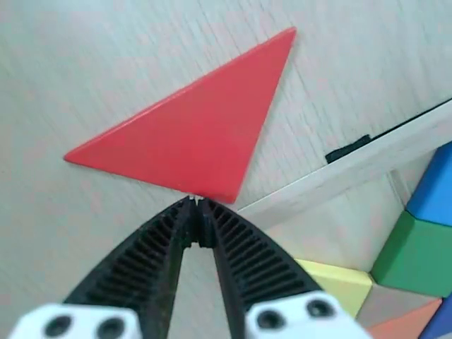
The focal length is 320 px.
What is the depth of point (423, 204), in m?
0.13
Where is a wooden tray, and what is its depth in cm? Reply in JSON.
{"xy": [353, 169], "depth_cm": 13.2}
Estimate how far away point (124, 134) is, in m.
0.13
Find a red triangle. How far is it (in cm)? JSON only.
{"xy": [191, 138], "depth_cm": 12.8}
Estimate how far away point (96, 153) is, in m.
0.13
